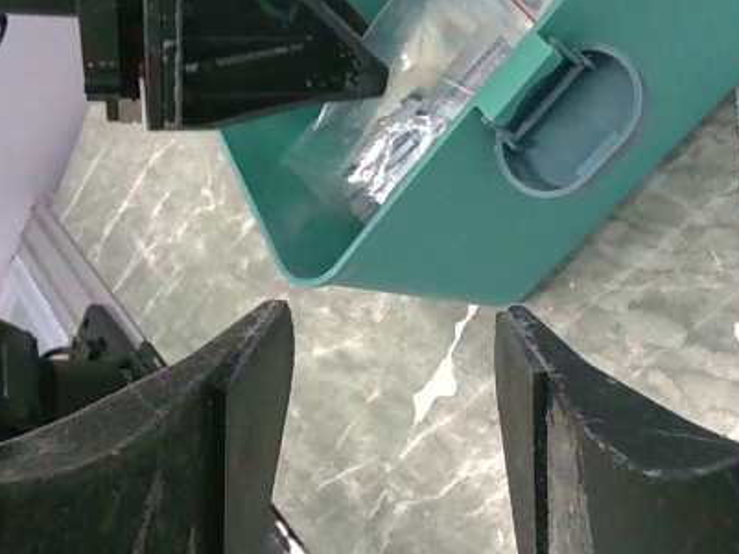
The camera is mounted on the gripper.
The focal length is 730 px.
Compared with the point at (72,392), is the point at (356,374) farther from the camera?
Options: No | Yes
No
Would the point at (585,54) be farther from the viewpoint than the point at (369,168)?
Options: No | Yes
No
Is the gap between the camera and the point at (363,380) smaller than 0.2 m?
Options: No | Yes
No
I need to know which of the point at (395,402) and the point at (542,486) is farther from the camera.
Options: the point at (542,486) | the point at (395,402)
the point at (395,402)
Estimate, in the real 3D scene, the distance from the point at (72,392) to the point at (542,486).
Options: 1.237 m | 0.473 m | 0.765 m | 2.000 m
0.473 m
